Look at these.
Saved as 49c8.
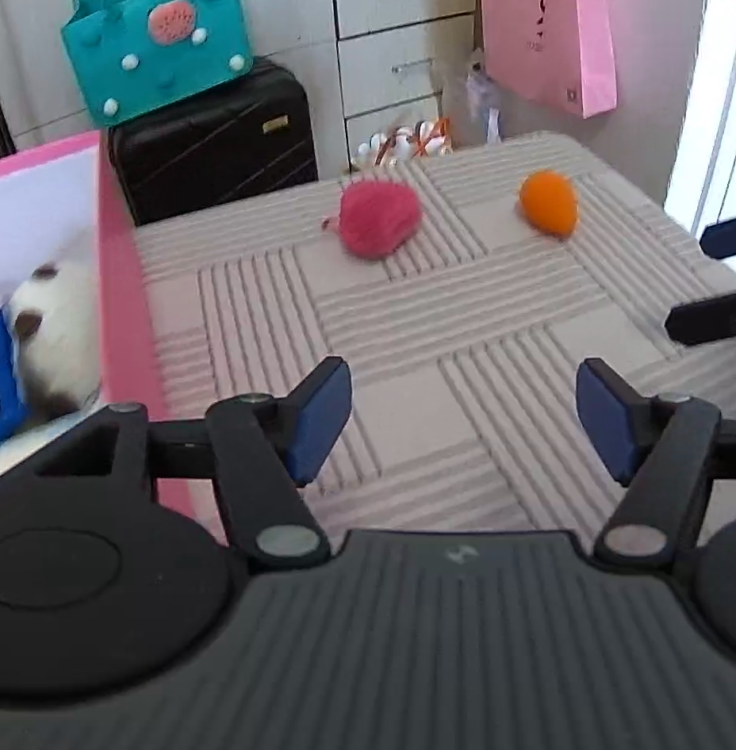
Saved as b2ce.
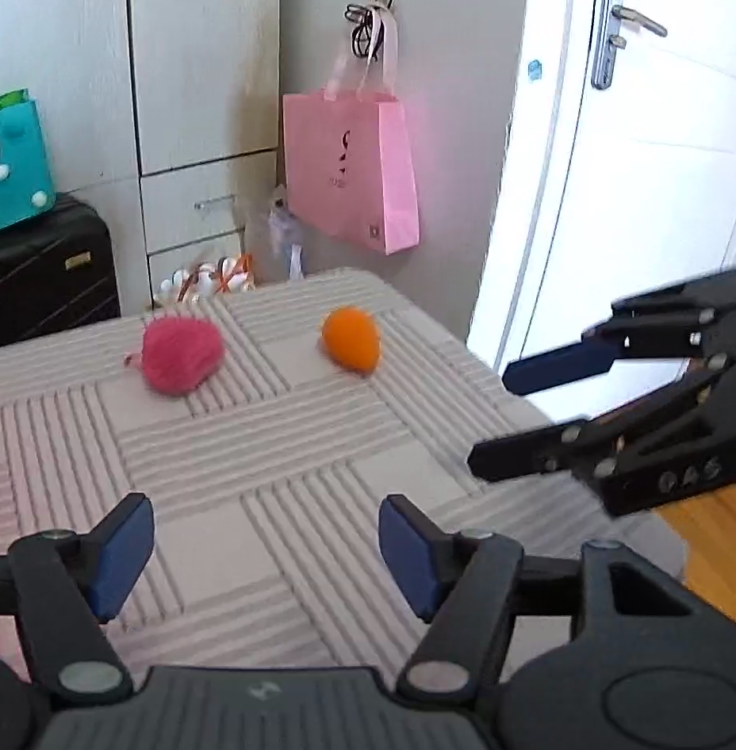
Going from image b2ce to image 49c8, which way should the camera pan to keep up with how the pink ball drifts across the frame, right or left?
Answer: right
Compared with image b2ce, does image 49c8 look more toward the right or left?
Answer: left
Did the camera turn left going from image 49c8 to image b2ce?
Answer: no
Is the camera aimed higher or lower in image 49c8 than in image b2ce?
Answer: lower
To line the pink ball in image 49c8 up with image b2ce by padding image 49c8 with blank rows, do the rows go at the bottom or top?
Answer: top
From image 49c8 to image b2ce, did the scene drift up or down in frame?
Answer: down
